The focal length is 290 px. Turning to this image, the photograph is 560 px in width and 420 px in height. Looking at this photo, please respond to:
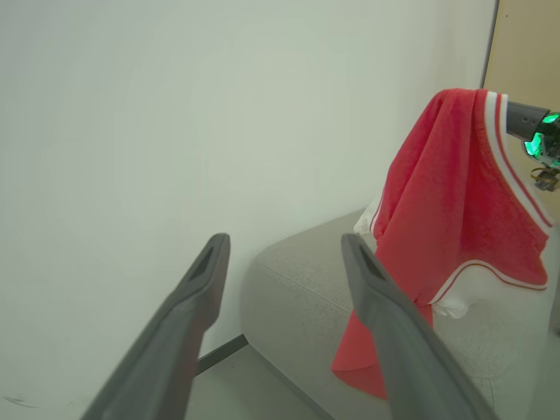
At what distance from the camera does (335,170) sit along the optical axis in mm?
869

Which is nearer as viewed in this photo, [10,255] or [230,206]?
[10,255]

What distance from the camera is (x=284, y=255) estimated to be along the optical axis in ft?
2.079

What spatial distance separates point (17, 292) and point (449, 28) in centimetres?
156.1

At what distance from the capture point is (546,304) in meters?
0.533

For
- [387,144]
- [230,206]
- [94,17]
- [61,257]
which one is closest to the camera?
[94,17]

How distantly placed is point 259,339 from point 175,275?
0.763 feet

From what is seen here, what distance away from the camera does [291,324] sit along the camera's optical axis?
549 millimetres

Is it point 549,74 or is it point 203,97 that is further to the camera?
point 549,74

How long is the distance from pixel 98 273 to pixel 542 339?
0.789 m

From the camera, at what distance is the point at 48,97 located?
39.9 cm

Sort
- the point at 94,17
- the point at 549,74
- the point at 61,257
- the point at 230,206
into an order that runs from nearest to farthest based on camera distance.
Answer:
the point at 94,17
the point at 61,257
the point at 230,206
the point at 549,74

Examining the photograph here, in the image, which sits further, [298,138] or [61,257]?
[298,138]

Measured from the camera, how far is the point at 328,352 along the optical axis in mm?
488

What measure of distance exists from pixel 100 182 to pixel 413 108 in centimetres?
108.9

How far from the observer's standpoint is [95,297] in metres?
0.525

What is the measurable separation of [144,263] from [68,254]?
0.129 meters

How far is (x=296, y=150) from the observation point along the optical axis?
0.741 m

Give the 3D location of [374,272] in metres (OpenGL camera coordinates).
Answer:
(0.030, -0.020, -0.089)

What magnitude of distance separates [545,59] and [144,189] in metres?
1.899

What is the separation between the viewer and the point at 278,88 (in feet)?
2.118

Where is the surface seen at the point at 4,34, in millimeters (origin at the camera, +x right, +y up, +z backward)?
(-348, 221, -345)

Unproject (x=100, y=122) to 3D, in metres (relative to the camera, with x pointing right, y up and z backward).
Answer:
(-0.284, 0.138, -0.451)
